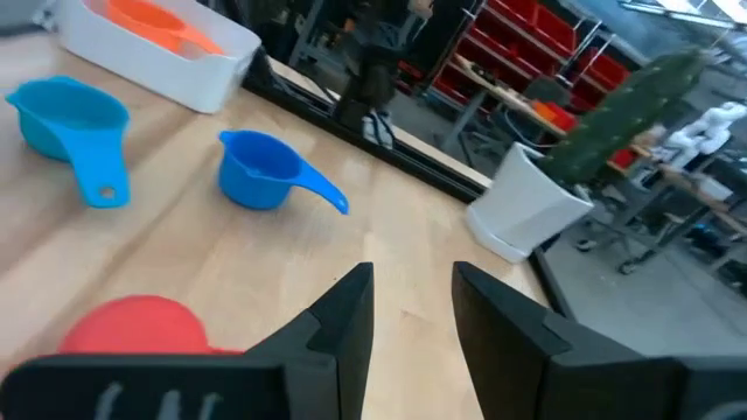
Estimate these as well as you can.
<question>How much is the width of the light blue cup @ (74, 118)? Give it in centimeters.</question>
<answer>I'd say 6.8 cm.</answer>
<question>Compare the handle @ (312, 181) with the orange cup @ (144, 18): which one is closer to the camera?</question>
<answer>The handle is nearer.</answer>
